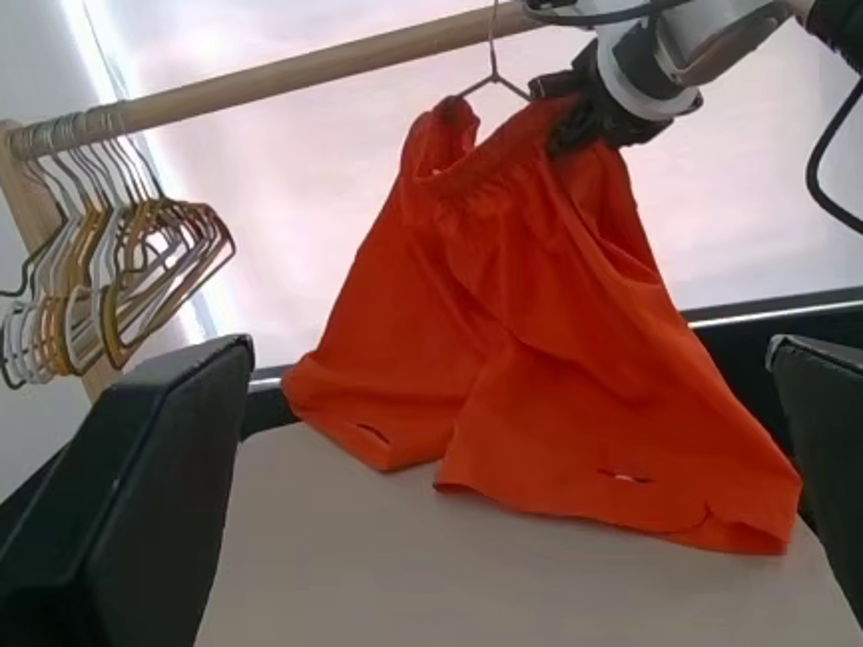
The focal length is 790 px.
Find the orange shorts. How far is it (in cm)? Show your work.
Pixel: (543, 309)
Edge pixels: (522, 510), (620, 153)
Size in the image = sqrt((620 - 522)^2 + (510 - 153)^2) = 370 px
Physical size: about 25.1 cm
Distance from the camera = focal length * physical size / size in the image = 790 * 25.1 / 370 = 53.6 cm
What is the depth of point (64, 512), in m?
0.07
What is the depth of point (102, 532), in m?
0.06
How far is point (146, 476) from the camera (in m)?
0.07
